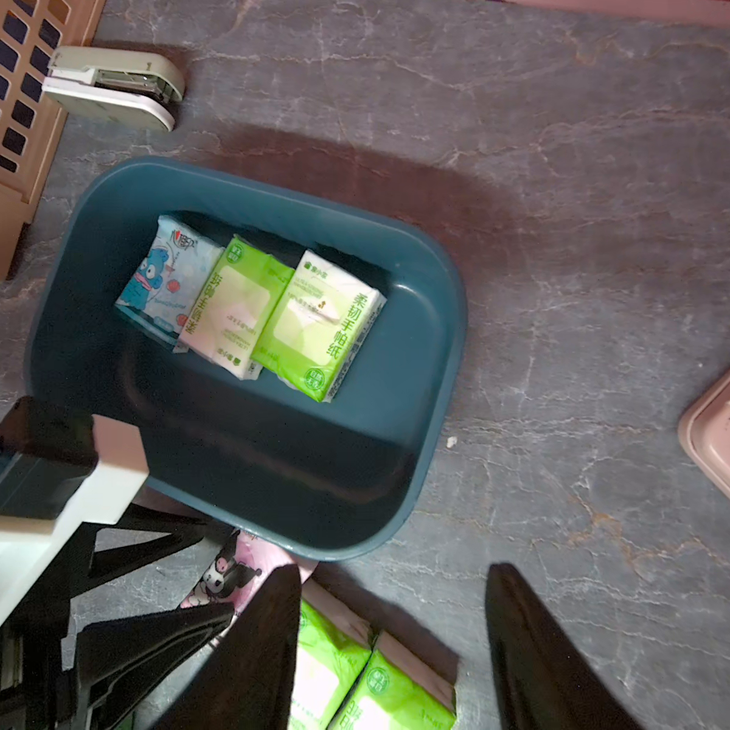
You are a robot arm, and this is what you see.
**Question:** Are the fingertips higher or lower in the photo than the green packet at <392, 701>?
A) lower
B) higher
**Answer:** B

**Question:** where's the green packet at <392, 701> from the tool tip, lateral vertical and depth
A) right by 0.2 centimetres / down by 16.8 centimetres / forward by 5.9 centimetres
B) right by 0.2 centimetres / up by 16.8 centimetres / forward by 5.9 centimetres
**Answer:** A

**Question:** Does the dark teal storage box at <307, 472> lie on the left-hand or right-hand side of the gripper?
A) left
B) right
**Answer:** A

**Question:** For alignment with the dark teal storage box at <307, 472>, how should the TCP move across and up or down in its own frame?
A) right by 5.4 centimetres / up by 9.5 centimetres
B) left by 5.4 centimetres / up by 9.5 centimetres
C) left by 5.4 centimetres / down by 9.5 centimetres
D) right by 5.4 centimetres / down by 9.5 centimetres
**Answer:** C

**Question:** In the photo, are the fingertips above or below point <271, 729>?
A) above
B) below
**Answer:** A

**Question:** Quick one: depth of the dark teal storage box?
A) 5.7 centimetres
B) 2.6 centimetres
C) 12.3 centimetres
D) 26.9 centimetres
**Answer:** D

